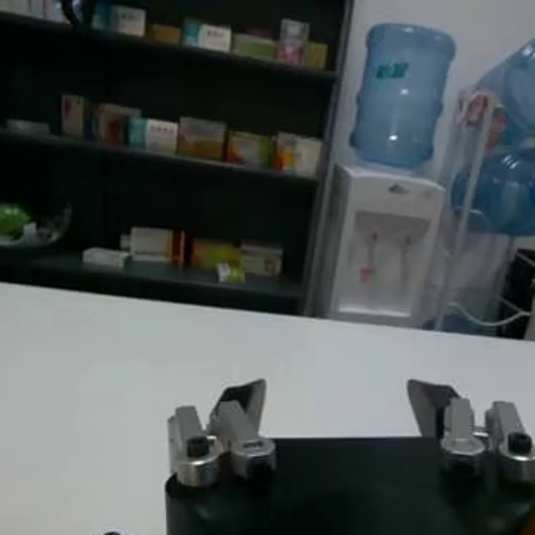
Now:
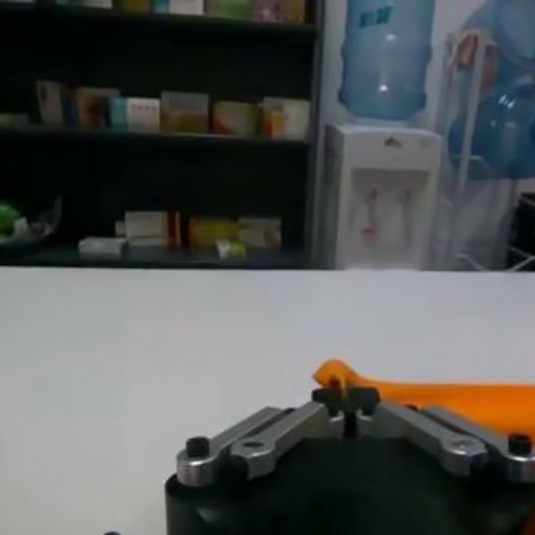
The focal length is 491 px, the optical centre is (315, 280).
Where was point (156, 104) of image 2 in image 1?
[174, 128]
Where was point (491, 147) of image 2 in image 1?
[491, 203]
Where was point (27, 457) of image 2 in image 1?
[30, 478]
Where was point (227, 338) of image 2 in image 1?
[220, 379]
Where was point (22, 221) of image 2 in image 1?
[32, 226]
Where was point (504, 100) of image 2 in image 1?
[508, 160]
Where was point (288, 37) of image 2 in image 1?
[307, 80]
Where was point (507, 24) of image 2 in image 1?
[516, 91]
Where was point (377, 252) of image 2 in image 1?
[372, 293]
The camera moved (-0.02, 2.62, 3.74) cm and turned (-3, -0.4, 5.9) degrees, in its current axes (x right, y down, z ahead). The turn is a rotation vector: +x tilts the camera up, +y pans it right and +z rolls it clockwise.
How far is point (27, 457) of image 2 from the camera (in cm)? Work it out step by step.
Match in image 1: (30, 478)
Lens distortion: small
With the camera's turn undone = (30, 478) rotated by (3, 0.4, -5.9) degrees = (60, 475)
Shift in x = 60 − 27 = 33 px
Pixels from centre = 60 − 315 = -255 px
Depth = (focal length × move right − pixels from centre × move ahead) / shift = (491 × (-0.02) − (-255) × 3.74) / 33 = (-9.82 − (-953.7)) / 33 = 943.88 / 33 = 28.6 cm
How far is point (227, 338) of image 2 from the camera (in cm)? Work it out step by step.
Match in image 1: (220, 379)
Lens distortion: small
With the camera's turn undone = (220, 379) rotated by (3, 0.4, -5.9) degrees = (234, 361)
Shift in y = 361 − 338 = 23 px
Pixels from centre = 361 − 280 = 81 px
Depth = (focal length × move down − pixels from centre × move ahead) / shift = (491 × 2.62 − 81 × 3.74) / 23 = (1286.42 − 302.94) / 23 = 983.48 / 23 = 42.8 cm
